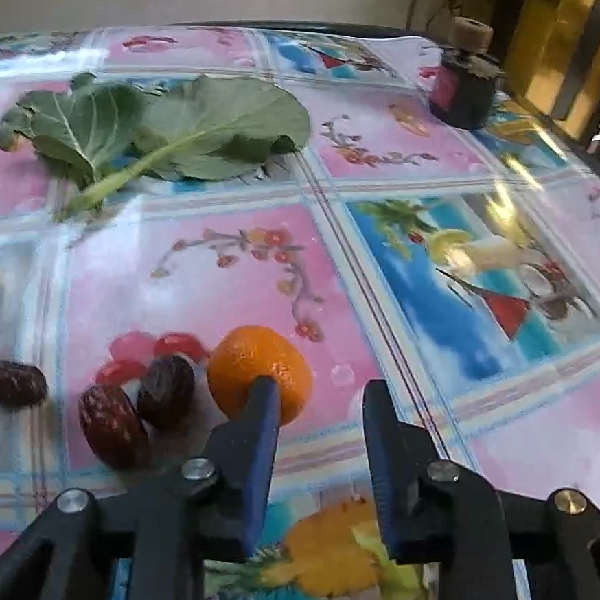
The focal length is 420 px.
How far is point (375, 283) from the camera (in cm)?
20.0
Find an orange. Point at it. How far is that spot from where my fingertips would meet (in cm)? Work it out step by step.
Where the fingertips would meet: pixel (320, 391), depth ≈ 13.1 cm
Orange: pixel (251, 351), depth ≈ 12.8 cm
Ahead = object depth − fingertip depth = 12.8 − 13.1 = -0.3 cm
Right of the fingertips ≈ -2.1 cm
Down from the fingertips ≈ -1.3 cm
Distance = √(ahead² + right² + down²) = √((-0.3)² + (-2.1)² + (-1.3)²) = 2.5 cm
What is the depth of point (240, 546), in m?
0.063
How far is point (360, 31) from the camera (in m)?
0.478
